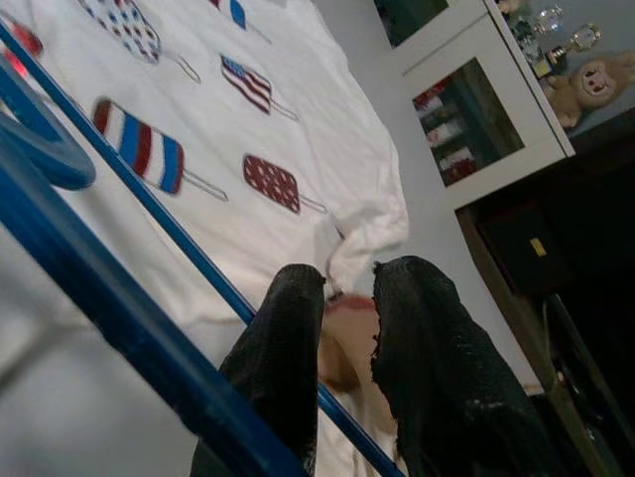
* **measured depth of the point at (547, 136):** 0.955 metres
* **sensor-to-point at (270, 86) distance:** 0.330 metres
* **the point at (547, 136) to the point at (270, 86) straight line:** 0.870 metres
* **depth to the point at (372, 253):** 0.346 metres
* **nearer item, the point at (339, 463) vs the point at (32, 102):** the point at (32, 102)
* **the point at (123, 66) depth value:** 0.207 metres
* **distance from camera to the point at (413, 270):** 0.088 metres
